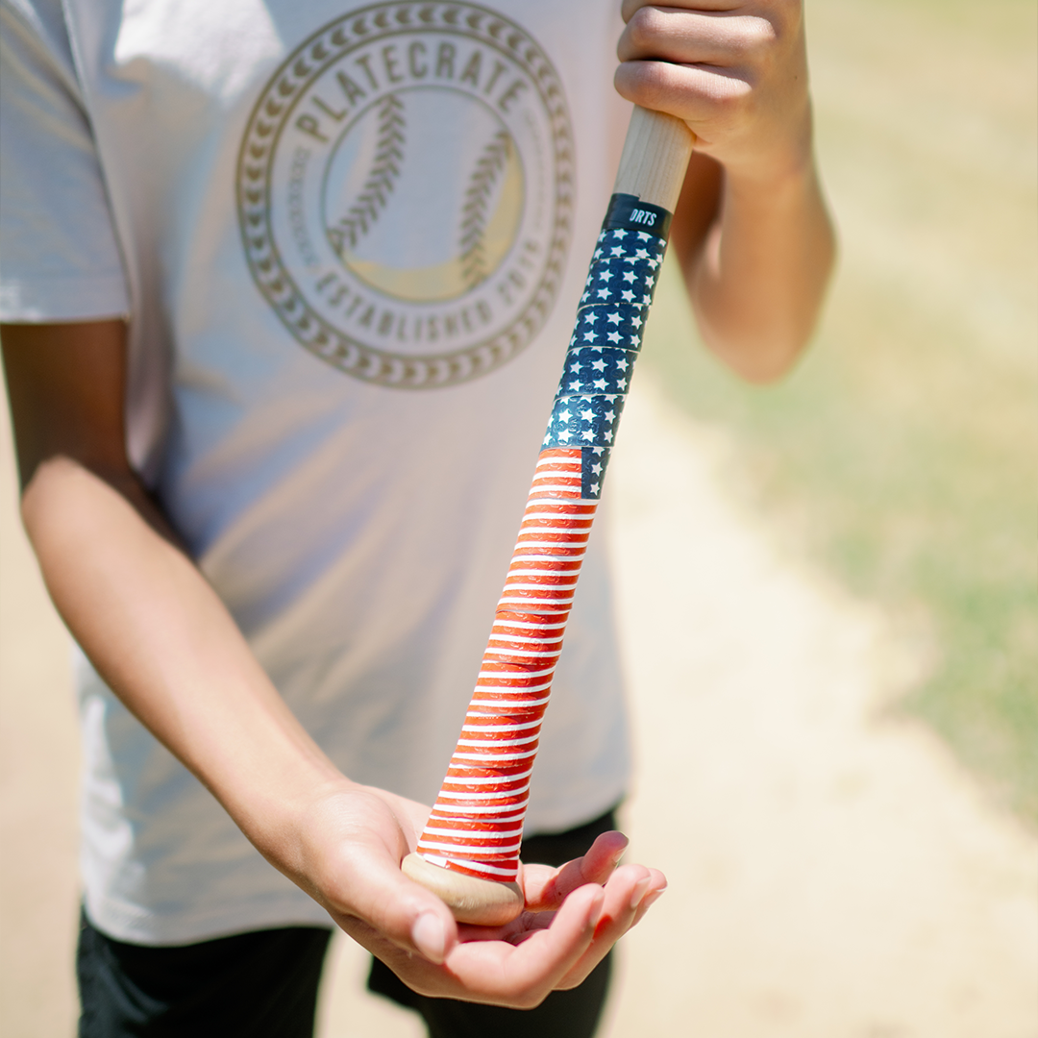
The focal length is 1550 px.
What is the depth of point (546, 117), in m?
0.84
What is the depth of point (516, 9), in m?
0.81
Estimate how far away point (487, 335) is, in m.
0.86
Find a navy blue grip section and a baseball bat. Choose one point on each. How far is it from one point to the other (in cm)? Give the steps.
Navy blue grip section: pixel (608, 335), depth ≈ 71.6 cm
Baseball bat: pixel (550, 543), depth ≈ 70.3 cm
Difference in the image plane ≈ 9.9 cm
Depth difference = 71.6 − 70.3 = 1.3 cm
Total distance = √(difference in the image plane² + depth difference²) = √(9.9² + 1.3²) = 10.0 cm
